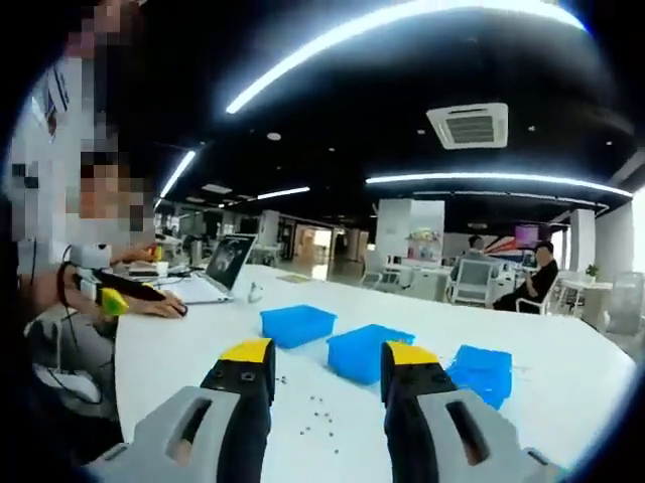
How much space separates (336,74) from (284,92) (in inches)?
26.34

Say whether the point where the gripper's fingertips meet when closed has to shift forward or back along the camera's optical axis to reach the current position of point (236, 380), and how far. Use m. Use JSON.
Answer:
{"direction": "back", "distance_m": 0.062}

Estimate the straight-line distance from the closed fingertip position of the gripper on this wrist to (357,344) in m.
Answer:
0.323

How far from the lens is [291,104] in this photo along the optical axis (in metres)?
2.223

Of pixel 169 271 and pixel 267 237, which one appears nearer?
pixel 169 271

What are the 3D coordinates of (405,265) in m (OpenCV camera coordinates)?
(1.548, 0.434, 3.972)

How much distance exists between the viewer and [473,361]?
28.4 cm

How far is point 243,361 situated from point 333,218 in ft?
16.038

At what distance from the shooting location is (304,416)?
8.47 inches

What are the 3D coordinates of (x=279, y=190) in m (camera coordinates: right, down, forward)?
(-1.137, -1.272, 4.987)

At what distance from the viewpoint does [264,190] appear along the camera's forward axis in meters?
5.152

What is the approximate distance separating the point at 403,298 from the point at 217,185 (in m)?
5.427

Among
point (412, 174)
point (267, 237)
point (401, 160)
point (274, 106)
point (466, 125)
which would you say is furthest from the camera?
point (267, 237)

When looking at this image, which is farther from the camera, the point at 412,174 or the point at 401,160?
the point at 412,174

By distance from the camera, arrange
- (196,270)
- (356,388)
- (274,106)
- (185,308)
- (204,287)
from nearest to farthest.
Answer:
(356,388) → (185,308) → (204,287) → (196,270) → (274,106)

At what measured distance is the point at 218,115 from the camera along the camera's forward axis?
237.2cm

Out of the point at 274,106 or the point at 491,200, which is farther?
the point at 491,200

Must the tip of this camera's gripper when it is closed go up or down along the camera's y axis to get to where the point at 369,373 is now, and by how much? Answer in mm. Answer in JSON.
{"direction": "down", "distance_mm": 162}

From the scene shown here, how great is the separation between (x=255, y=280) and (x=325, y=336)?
73.3 cm

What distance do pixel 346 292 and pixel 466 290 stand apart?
1.951 metres

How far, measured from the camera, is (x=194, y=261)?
1.271 m

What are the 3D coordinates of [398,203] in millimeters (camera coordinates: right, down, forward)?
(1720, -941, 4848)

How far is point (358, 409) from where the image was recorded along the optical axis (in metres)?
0.236

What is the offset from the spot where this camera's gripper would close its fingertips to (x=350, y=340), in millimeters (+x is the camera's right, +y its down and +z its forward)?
(37, 146, 279)

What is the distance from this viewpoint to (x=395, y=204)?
16.030 feet

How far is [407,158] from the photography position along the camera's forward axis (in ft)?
10.338

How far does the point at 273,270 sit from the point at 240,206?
401.3 centimetres
